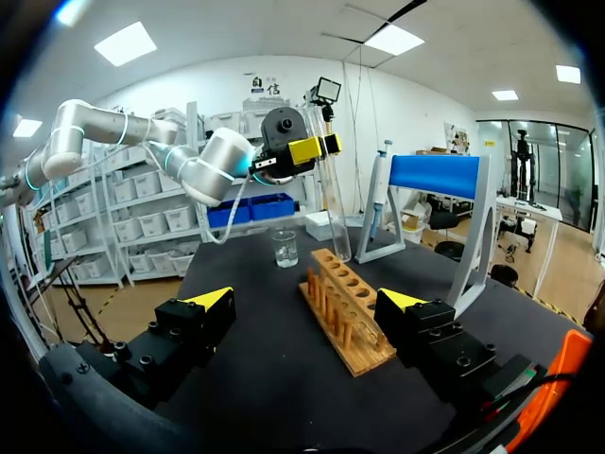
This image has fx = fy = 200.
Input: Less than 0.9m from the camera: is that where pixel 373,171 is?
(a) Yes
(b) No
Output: (a)
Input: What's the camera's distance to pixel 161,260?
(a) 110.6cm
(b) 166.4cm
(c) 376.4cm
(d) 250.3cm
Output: (b)
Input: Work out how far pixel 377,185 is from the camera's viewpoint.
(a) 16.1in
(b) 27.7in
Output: (a)
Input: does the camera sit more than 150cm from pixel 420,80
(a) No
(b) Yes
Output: (b)
